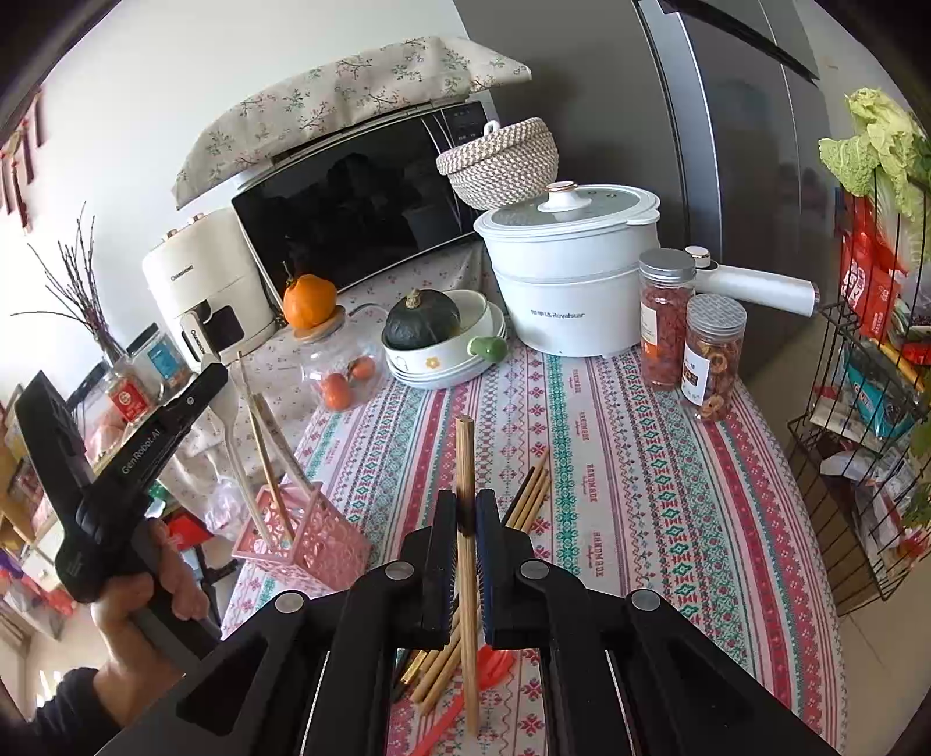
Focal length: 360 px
Input: How wide do my fingers need to spread to hold the dark green squash? (in m)
Output: ~0.096 m.
Input: Looking at this photo, is the single wooden chopstick or the orange plastic utensil farther from where the picture was taken?
Output: The orange plastic utensil.
Input: Which is closer to the camera if you compare the dark green squash and the table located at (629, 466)?
Output: The table.
Input: please estimate depth for the pink slotted basket
(in m)
Output: ~0.235 m.
